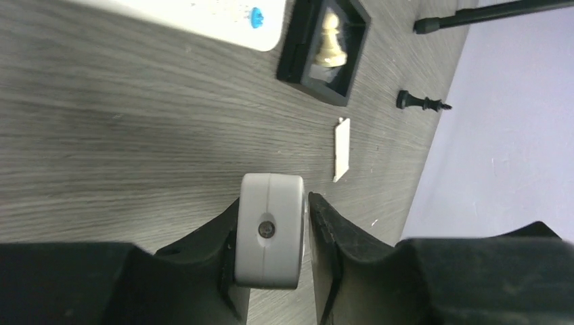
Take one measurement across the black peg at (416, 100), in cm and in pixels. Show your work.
Real size ≈ 5.3 cm
Opposite edges: (397, 99), (441, 102)
Size in the image = sqrt((441 - 397)^2 + (102 - 99)^2) = 44 px
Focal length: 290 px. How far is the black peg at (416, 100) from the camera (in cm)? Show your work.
Distance = focal length * real size / size in the image = 290 * 5.3 / 44 = 34.9 cm
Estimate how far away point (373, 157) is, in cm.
38.0
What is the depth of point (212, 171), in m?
0.163
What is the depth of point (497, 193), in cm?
64.0
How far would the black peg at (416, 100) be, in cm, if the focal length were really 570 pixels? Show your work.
Distance = focal length * real size / size in the image = 570 * 5.3 / 44 = 68.7 cm
